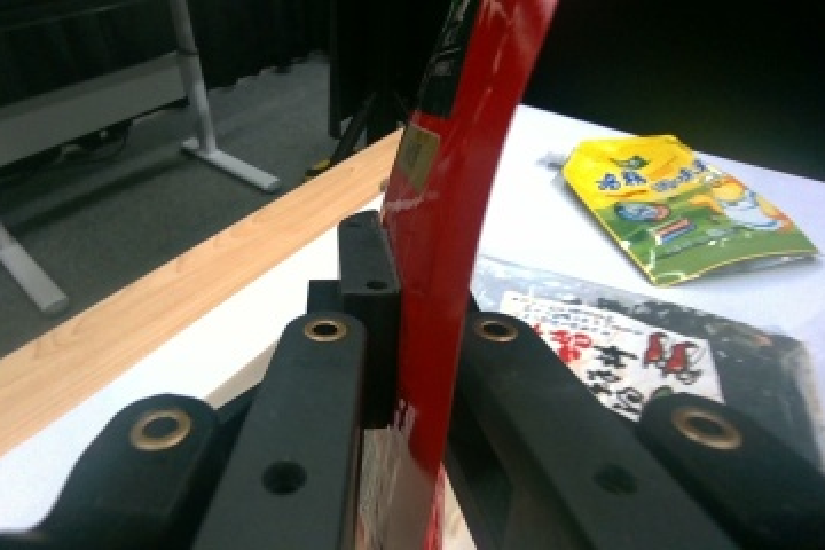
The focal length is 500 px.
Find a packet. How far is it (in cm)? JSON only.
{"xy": [688, 223], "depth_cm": 39.4}
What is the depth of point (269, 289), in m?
0.376
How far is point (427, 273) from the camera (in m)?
0.070
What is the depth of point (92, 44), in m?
1.699
